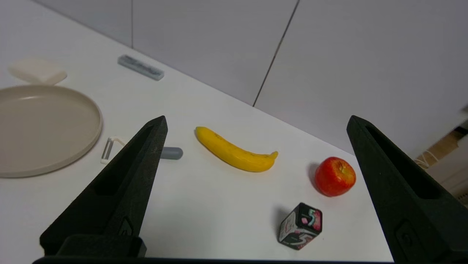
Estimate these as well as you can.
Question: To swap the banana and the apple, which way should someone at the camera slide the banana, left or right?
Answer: Right.

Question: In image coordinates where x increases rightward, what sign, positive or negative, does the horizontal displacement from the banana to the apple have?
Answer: Positive.

